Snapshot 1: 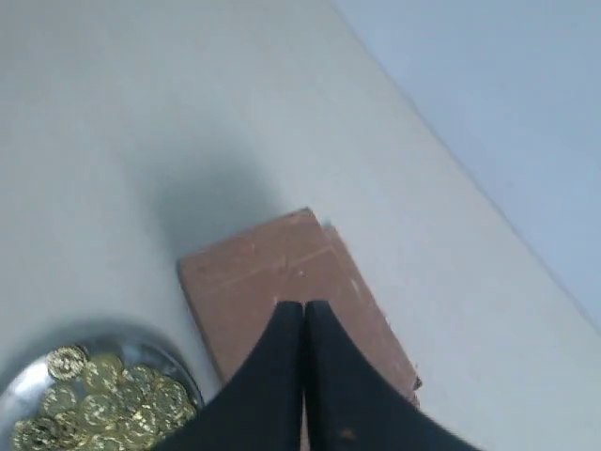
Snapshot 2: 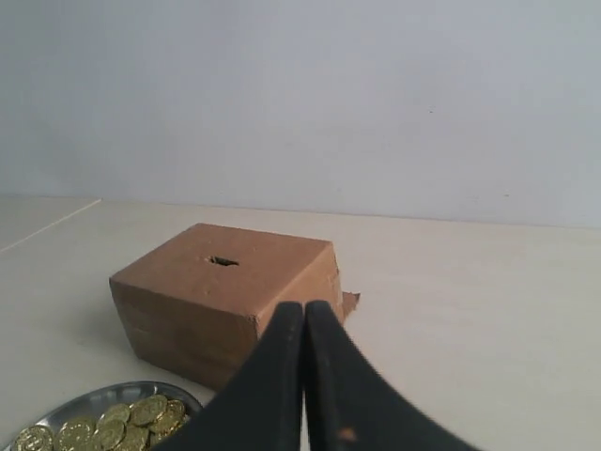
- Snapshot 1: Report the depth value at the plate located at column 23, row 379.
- approximately 450 mm
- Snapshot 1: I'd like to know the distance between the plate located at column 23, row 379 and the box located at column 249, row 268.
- approximately 246 mm
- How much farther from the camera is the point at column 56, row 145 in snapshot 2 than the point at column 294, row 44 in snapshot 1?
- 366 mm
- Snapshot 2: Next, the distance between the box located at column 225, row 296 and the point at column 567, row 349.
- approximately 322 mm
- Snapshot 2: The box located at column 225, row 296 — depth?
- approximately 409 mm
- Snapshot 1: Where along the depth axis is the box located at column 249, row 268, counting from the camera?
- approximately 424 mm
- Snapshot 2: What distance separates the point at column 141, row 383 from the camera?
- approximately 462 mm
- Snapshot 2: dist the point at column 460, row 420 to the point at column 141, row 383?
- approximately 299 mm
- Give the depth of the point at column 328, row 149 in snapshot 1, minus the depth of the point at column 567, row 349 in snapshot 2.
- 196 mm
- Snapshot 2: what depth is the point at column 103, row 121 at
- approximately 975 mm
